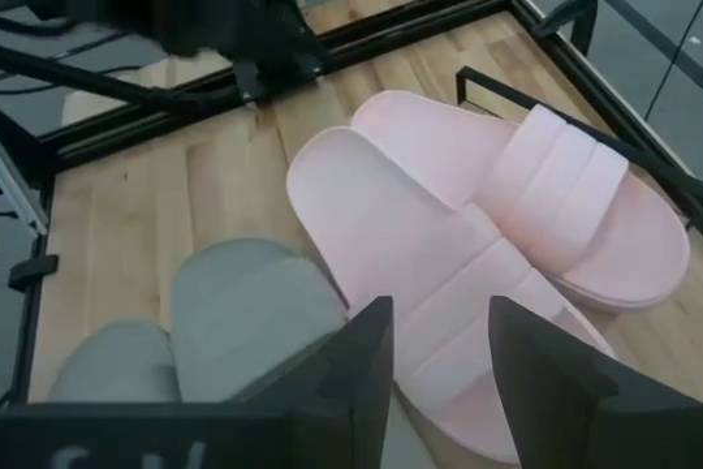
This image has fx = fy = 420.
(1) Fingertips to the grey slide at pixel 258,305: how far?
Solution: Approximately 168 mm.
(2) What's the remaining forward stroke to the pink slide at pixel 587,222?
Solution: Approximately 129 mm.
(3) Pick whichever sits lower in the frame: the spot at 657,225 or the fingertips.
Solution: The fingertips.
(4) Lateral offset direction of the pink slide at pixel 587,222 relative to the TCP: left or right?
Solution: Right.
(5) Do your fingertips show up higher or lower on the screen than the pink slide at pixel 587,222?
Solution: Lower.
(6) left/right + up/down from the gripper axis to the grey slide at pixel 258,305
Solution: Left: 97 mm, down: 67 mm.
